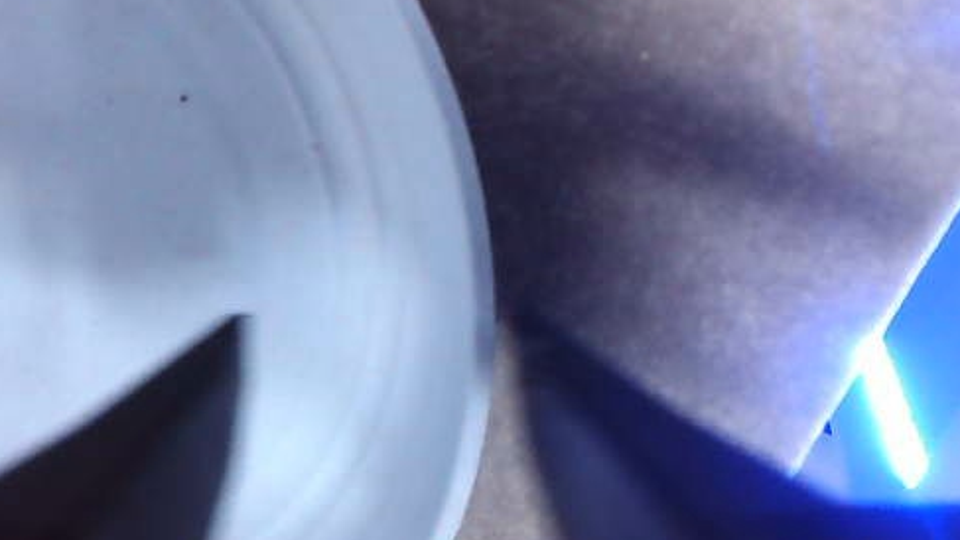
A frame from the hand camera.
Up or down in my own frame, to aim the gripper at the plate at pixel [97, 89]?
It's up in the gripper's frame.
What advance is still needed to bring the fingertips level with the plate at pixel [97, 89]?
That'd be 0.039 meters.
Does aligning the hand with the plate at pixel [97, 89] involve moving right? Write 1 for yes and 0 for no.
0
